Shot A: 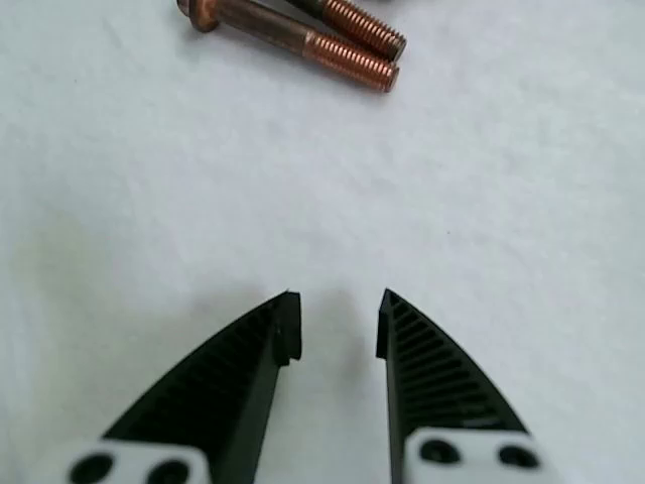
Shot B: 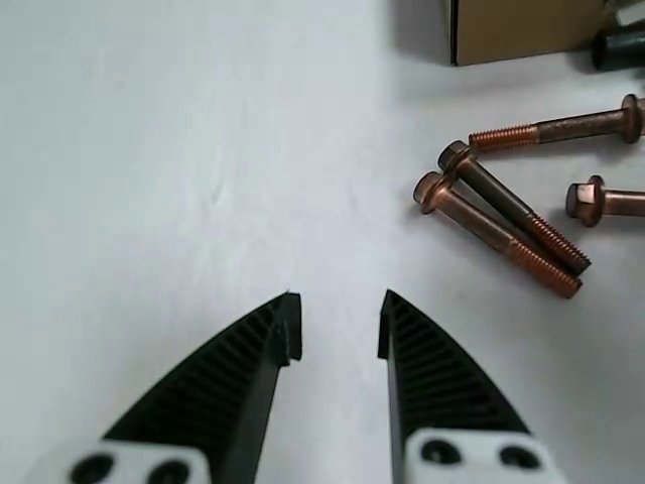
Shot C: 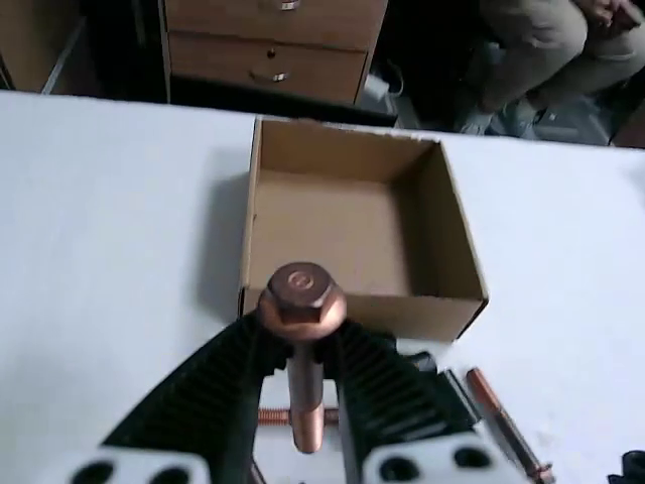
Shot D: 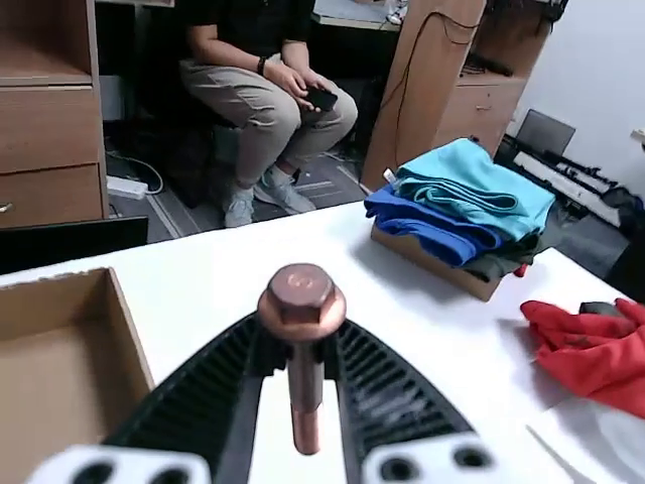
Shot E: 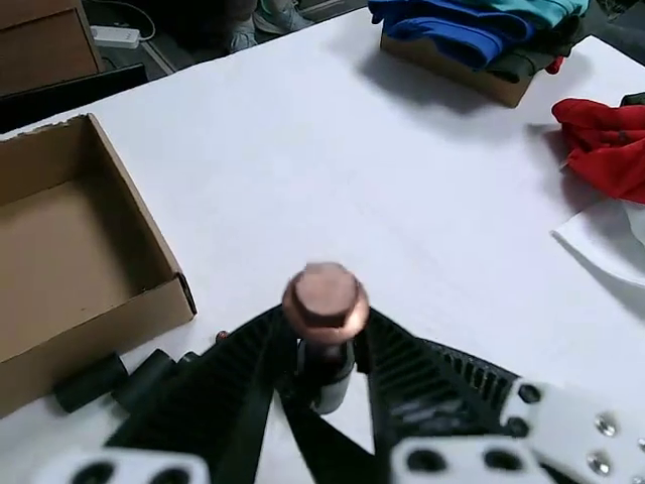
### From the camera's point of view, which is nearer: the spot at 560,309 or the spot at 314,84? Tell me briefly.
Closer: the spot at 560,309

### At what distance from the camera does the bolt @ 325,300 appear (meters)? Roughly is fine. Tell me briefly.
It's about 0.11 metres away.

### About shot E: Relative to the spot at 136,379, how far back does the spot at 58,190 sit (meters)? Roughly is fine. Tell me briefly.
by 0.08 metres

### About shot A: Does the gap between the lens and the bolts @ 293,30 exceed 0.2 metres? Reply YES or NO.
NO

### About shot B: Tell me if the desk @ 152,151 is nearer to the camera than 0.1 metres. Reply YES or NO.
NO

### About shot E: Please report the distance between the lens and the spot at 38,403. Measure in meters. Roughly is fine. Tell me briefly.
About 0.26 metres.

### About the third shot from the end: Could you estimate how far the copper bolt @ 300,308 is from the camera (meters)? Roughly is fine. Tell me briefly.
0.11 metres.

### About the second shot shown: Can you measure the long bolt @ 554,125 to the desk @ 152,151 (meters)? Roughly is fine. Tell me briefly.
roughly 0.21 metres

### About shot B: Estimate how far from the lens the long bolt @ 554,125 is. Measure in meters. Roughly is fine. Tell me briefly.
It's 0.20 metres away.

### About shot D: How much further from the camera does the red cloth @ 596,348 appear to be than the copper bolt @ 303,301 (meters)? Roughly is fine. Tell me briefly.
Close to 0.26 metres.

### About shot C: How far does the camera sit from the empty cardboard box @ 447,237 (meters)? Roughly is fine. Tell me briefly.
The camera is 0.33 metres from the empty cardboard box @ 447,237.

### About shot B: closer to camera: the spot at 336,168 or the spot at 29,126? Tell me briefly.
The closer one is the spot at 336,168.

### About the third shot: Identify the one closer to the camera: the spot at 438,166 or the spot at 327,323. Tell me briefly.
Pretty sure it's the spot at 327,323.

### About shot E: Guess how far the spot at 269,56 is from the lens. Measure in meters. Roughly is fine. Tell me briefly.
About 0.45 metres.

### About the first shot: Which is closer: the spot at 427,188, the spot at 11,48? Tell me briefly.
The spot at 427,188 is in front.

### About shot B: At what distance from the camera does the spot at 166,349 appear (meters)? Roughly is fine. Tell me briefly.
About 0.21 metres.

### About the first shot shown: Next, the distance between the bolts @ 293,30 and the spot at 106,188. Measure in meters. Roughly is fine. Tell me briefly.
Roughly 0.08 metres.

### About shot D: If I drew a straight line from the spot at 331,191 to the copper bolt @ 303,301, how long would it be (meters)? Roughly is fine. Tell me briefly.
Estimated: 2.01 metres.

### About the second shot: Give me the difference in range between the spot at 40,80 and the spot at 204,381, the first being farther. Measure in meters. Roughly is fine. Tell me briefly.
Roughly 0.24 metres.

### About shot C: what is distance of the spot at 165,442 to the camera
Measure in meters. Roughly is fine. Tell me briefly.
About 0.08 metres.

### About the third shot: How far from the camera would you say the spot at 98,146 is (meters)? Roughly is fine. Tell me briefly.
Roughly 0.38 metres.

